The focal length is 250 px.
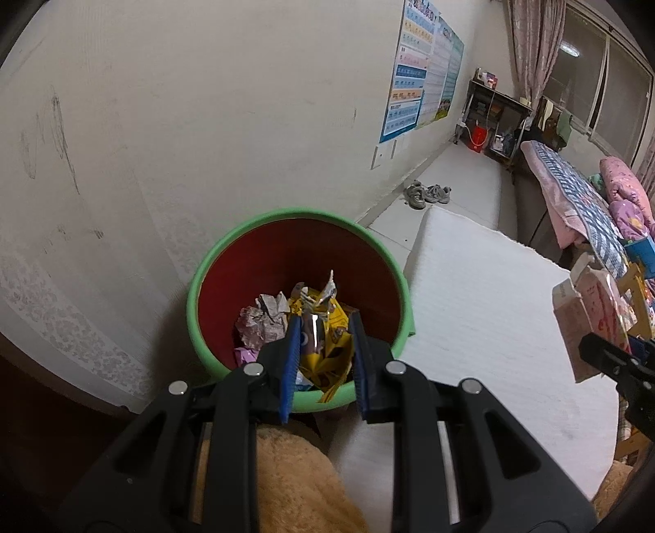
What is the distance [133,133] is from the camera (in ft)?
0.640

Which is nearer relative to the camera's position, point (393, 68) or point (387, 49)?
point (387, 49)

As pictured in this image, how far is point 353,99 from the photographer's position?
0.510m

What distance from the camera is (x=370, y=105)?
0.587 meters

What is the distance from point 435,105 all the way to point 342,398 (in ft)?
4.661

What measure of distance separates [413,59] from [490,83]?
2066mm

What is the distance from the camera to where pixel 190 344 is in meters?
0.468

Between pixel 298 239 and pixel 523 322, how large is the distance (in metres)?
0.354

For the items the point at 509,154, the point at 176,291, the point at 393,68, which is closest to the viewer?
the point at 176,291

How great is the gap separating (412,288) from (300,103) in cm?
36.5

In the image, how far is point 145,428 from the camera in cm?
4.5

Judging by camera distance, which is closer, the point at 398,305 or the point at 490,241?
the point at 398,305

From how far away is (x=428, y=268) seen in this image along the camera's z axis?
0.325 meters

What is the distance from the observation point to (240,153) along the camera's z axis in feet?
1.165

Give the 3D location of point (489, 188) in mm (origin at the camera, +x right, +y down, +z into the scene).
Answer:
(1199, -517, 1519)

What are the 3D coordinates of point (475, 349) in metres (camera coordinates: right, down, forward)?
(0.175, 0.108, 0.245)

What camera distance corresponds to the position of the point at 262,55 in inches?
10.51
